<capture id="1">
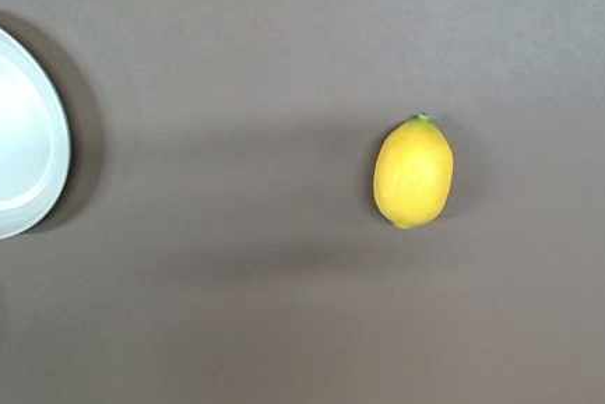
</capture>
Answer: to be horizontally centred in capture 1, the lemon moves left.
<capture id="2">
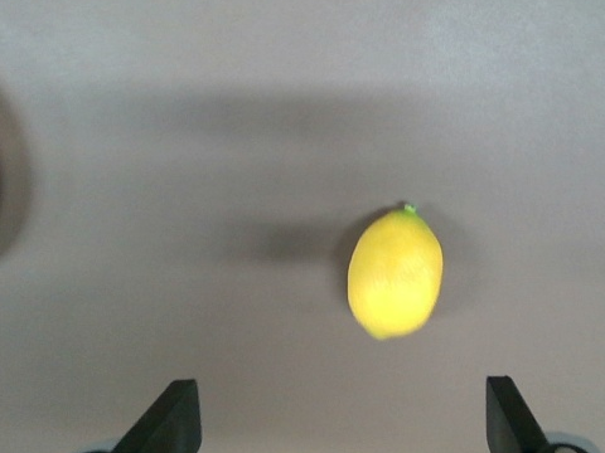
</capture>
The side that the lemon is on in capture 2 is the right.
